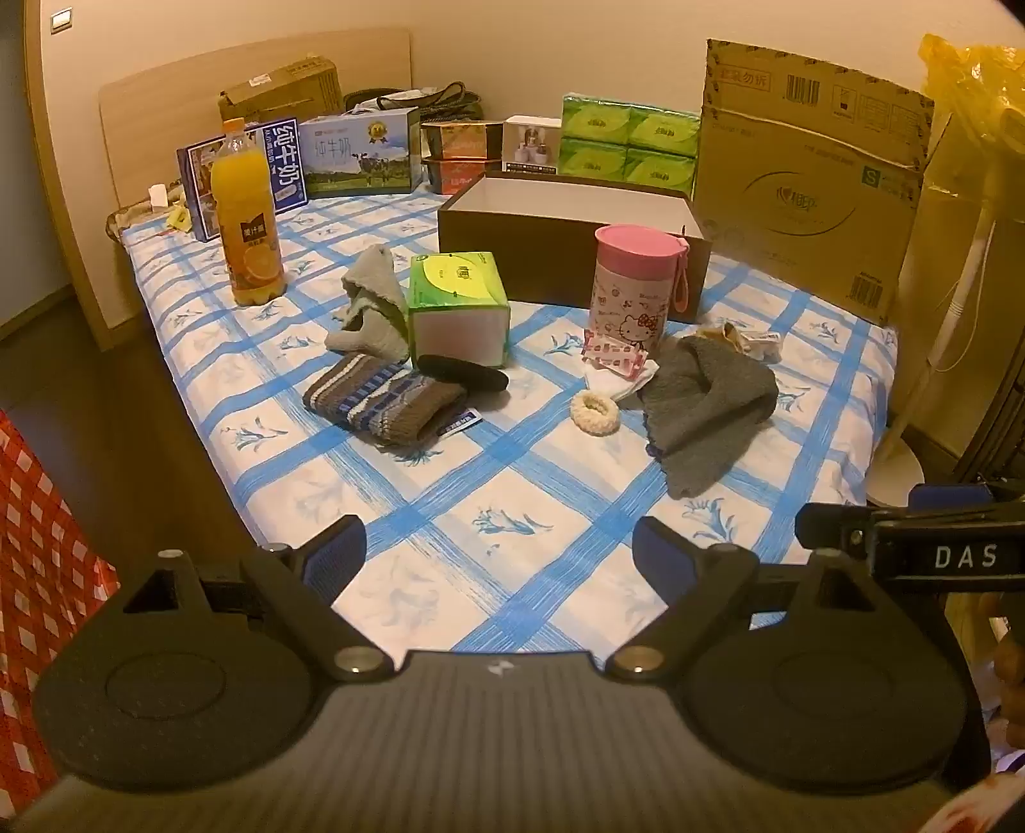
With the gripper opened to 1 inch, will the cream scrunchie seen at (596, 414) fit between the fingers? Reply YES or NO.
Answer:
NO
How do the cream scrunchie seen at (596, 414) and the blue-checked bedsheet seen at (500, 530) compare, which is closer to the camera? Use a full sentence.
Answer:
The nearer to the camera, of the cream scrunchie seen at (596, 414) and the blue-checked bedsheet seen at (500, 530), is the blue-checked bedsheet.
Which is further into the scene, the pale grey cloth seen at (371, 319) or the dark grey towel seen at (706, 400)? Use a full sentence.
Answer:
Between the pale grey cloth seen at (371, 319) and the dark grey towel seen at (706, 400), the one lying at greater depth is the pale grey cloth.
